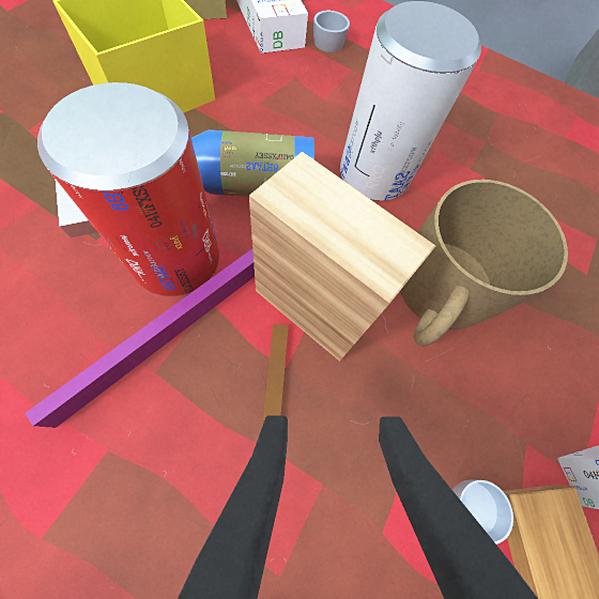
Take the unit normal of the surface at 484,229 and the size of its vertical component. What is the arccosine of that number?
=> 87 degrees
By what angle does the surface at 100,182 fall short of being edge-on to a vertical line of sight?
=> 45 degrees
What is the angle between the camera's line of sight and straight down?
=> 24 degrees
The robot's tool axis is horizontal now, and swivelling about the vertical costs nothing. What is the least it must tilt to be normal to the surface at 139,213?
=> 0 degrees
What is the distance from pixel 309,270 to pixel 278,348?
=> 3 in
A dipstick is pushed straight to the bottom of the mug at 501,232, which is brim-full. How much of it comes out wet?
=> 3 in
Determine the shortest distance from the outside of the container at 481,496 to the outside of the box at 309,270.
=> 4 in
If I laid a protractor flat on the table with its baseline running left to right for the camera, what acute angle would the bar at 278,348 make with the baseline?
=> 86 degrees
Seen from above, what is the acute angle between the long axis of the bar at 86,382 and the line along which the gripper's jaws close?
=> 44 degrees
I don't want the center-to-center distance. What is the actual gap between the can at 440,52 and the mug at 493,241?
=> 2 in
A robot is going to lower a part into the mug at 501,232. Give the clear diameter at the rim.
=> 3 in
